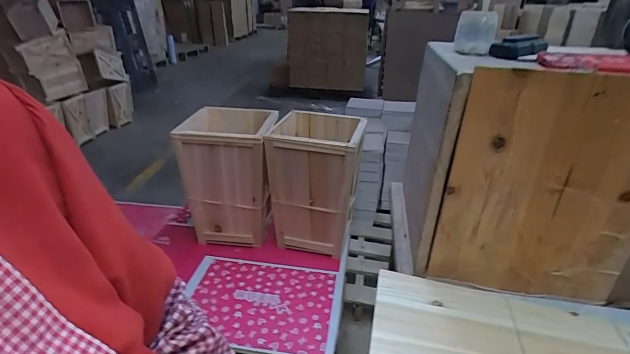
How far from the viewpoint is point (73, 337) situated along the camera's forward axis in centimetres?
17.6

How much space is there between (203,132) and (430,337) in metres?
0.730

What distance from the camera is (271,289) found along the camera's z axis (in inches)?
38.49

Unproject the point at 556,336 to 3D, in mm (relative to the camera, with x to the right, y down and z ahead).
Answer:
(345, 228, 513)

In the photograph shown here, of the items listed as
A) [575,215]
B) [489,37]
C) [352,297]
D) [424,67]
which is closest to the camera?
[575,215]

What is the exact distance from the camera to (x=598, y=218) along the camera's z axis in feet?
1.738

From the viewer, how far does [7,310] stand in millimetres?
157

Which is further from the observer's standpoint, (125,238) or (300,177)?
(300,177)

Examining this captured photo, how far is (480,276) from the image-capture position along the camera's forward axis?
2.019 feet

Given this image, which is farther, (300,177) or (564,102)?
(300,177)

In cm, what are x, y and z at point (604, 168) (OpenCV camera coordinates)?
(40.1, -1.1, 49.7)

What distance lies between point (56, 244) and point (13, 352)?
0.059 metres

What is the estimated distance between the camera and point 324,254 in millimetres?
1102

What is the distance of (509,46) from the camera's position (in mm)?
583

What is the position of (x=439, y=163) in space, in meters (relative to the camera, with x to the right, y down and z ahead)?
(0.192, -0.021, 0.552)

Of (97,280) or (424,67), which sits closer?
(97,280)

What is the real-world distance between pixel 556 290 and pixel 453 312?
195 millimetres

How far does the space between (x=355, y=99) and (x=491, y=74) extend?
1861 millimetres

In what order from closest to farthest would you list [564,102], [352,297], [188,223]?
[564,102] < [188,223] < [352,297]

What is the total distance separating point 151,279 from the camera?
0.309 meters

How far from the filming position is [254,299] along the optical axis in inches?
37.37

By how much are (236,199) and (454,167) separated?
0.675 metres

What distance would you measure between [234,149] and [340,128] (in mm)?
363
